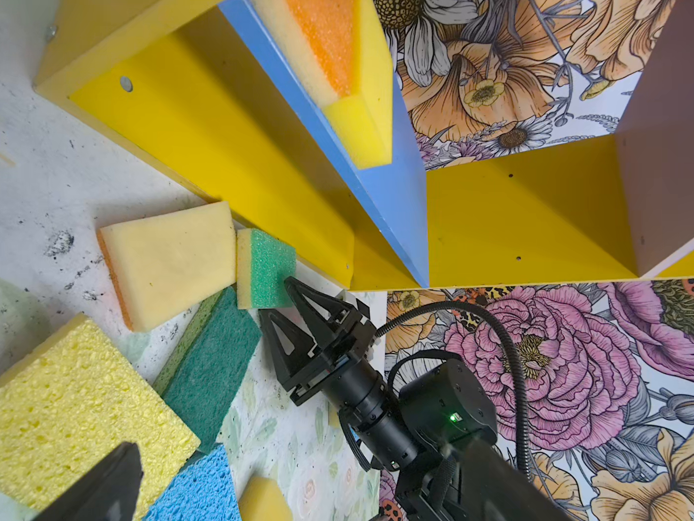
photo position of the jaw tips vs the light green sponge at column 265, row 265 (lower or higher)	Lower.
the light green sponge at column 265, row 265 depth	330 mm.
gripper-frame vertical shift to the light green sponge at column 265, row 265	Down: 53 mm.
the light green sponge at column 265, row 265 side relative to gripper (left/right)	Left.
